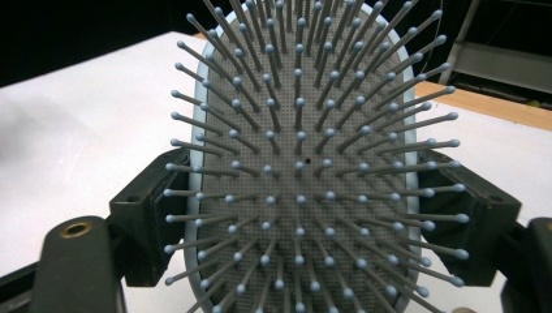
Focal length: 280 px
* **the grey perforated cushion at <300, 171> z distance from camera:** 8.4 cm
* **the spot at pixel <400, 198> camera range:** 8.2 cm
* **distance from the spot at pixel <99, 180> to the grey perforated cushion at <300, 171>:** 24.2 cm
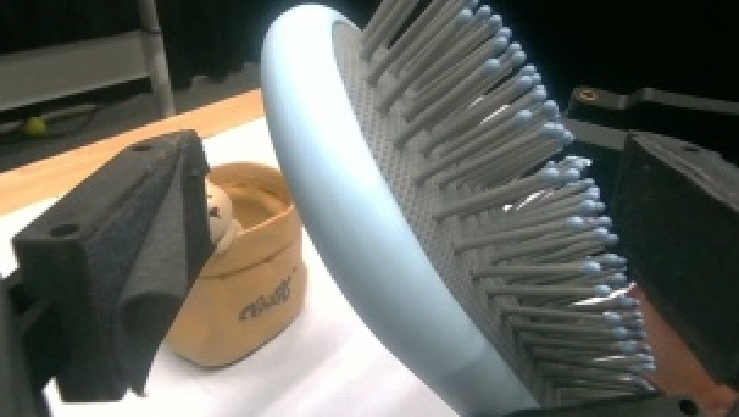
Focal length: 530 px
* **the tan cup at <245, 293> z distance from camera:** 25.6 cm
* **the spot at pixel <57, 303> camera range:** 8.0 cm
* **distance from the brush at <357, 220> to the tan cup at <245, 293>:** 20.4 cm
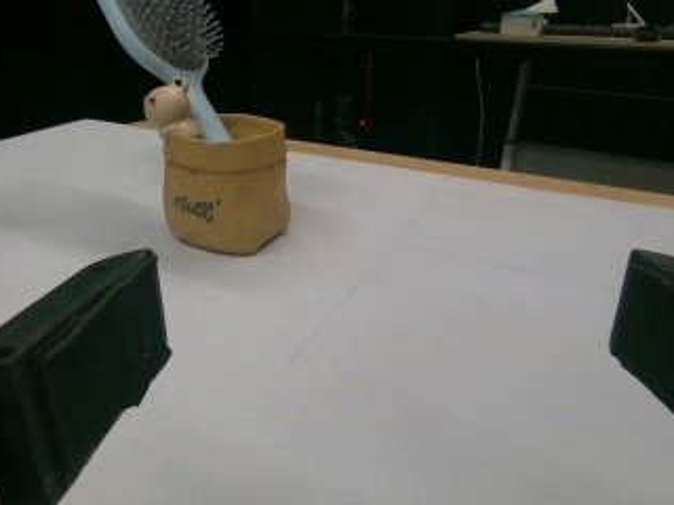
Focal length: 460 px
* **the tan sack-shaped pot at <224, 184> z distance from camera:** 27.7 cm
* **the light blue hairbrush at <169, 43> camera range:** 29.6 cm
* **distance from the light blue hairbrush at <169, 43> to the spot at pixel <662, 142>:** 160.9 cm
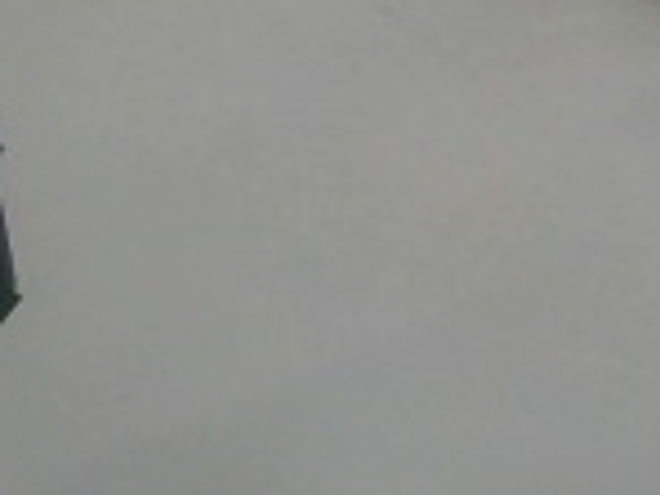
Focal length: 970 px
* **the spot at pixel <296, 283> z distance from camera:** 21.1 cm
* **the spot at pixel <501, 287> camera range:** 20.6 cm
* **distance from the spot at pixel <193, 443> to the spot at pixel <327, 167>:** 8.6 cm
